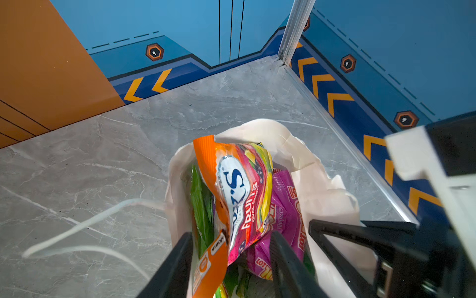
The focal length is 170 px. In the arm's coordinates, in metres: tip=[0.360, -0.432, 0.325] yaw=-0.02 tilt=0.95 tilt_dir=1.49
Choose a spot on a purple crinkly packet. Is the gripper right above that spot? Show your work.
Purple crinkly packet: pixel (260, 262)
Spot straight below the gripper: (227, 242)
Offset right in the picture ~ 0.047 m
Offset up in the picture ~ -0.022 m
Picture right, in the arm's axes = (cos(yaw), sin(yaw)) = (cos(-0.02), sin(-0.02)) = (1.000, -0.020)
Picture up, in the arm's axes = (-sin(yaw), cos(yaw)) = (0.020, 1.000)
Move = offset right * picture right + offset up * picture up = 0.047 * (1.000, -0.020) + (-0.022) * (0.020, 1.000) = (0.047, -0.023) m
New position = tip + move = (0.360, -0.432) + (0.047, -0.023) = (0.407, -0.455) m
Distance to move = sqrt(0.047**2 + (-0.023)**2) = 0.052 m
Lined up (within 0.02 m)? 0.052 >= 0.02, so no
